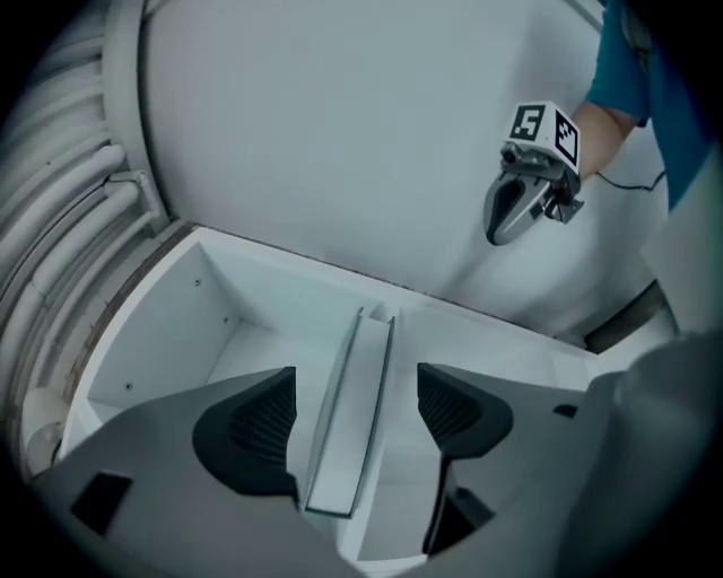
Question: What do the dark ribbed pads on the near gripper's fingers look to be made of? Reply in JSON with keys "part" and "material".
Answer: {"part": "finger pads", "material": "rubber or soft plastic"}

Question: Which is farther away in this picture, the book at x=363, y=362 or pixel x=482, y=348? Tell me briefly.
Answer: Looks like pixel x=482, y=348.

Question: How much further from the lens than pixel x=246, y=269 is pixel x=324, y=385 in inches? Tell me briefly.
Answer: That's about 4.0 inches.

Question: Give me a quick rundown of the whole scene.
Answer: A gripper with two open fingers is over a white open compartment unit, with a slim pale upright item standing between the fingers. Someone in a blue top is at the upper right, with a second gripper carrying black-and-white square markers. White pipes or bars run along the left, beside a large plain pale surface.

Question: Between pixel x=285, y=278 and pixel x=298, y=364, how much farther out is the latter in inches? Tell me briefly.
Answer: 4.7 inches farther.

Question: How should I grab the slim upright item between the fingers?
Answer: Close gently on its two flat sides, then lift straight up.

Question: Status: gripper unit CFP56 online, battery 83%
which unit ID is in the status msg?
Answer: CFP56

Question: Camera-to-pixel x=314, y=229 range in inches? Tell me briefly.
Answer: 21.7 inches or so.

